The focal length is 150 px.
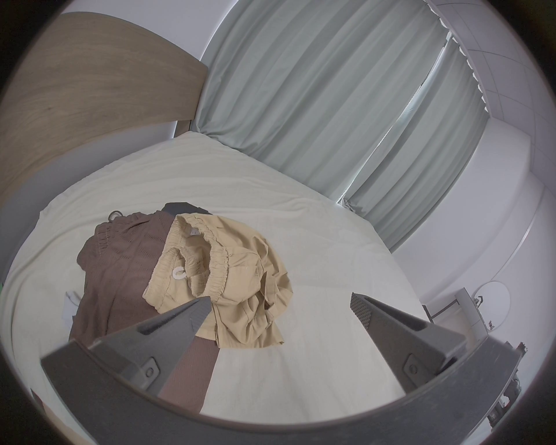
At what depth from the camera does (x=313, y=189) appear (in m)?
1.343

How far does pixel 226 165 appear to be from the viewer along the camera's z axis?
2.484 ft

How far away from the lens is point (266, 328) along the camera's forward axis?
0.855 ft

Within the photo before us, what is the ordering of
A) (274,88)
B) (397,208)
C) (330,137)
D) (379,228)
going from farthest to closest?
(379,228) → (397,208) → (330,137) → (274,88)

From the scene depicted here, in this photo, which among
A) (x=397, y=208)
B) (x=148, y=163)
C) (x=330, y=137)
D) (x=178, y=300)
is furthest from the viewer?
(x=397, y=208)

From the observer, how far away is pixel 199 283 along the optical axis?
217mm

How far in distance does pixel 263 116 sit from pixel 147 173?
86.4cm

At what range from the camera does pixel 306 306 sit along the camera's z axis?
1.215ft

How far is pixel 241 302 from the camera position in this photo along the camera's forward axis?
232mm

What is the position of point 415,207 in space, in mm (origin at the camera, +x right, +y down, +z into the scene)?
(1688, -193, 1429)

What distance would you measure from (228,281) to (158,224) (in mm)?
197

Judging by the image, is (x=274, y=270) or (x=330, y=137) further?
(x=330, y=137)

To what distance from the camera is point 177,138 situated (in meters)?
0.709

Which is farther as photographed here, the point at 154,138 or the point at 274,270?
the point at 154,138

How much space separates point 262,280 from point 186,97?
42.56 inches

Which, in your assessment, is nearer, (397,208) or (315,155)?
(315,155)

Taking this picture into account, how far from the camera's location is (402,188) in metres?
1.327

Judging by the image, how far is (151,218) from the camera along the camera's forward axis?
0.255 meters

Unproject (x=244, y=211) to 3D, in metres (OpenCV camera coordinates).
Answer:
(-0.122, -0.042, 0.539)

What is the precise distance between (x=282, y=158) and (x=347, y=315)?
1.123m

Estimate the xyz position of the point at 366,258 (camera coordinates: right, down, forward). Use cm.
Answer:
(52.7, 21.1, 80.3)

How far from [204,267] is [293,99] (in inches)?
45.72

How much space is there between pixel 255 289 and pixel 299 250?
0.298m
